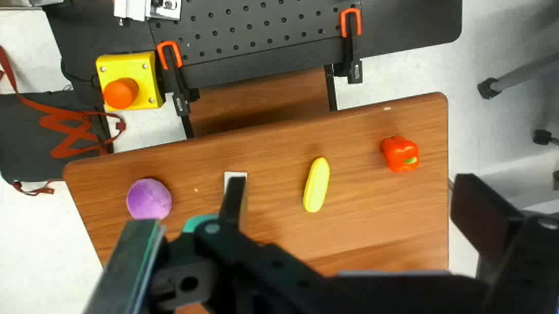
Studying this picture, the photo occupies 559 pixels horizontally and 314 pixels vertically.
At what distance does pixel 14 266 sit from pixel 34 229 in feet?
0.651

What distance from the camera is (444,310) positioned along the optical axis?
0.279 feet

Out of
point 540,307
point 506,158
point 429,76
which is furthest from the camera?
point 506,158

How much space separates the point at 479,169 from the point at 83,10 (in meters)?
1.472

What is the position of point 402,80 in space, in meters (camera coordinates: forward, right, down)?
(1.342, 0.442, -0.273)

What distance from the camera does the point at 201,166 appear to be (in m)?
0.589

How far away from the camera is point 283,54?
1.896 feet

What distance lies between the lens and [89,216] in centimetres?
60.3

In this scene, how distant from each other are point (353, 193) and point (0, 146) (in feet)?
3.966

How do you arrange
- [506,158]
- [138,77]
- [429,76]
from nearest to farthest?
[138,77]
[429,76]
[506,158]

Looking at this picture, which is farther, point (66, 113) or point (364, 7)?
point (66, 113)

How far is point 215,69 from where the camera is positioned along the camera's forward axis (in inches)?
22.82

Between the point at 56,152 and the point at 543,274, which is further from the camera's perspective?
the point at 56,152

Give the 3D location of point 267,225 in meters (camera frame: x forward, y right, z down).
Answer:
(0.639, -0.020, 0.115)

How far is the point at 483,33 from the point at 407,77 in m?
0.292

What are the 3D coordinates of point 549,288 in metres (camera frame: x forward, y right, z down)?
(0.083, 0.060, 0.029)

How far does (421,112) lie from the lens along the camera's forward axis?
1.910 feet

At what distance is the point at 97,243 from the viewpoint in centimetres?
62.3

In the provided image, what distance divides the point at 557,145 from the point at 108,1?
5.043 ft

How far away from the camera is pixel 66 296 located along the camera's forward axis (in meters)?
1.566

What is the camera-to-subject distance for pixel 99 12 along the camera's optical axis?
1.707 feet

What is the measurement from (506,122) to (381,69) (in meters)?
0.547

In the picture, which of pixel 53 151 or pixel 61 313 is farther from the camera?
pixel 61 313
